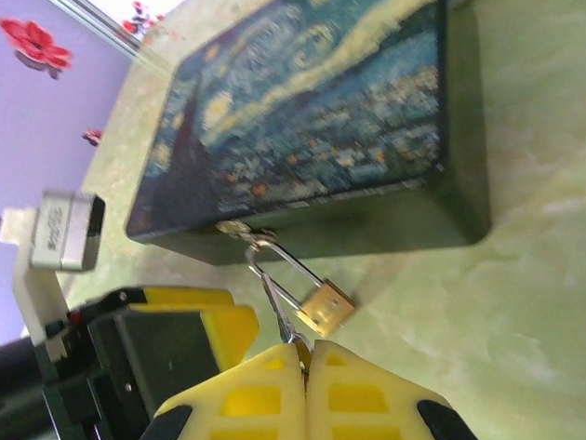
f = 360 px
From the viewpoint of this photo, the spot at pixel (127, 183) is 53 centimeters away.
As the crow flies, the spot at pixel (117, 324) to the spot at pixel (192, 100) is 20 centimeters.
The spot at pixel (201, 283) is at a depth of 34 centimeters.
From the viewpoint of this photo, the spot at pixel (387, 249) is 22 centimeters away.
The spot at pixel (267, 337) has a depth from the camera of 27 centimeters.
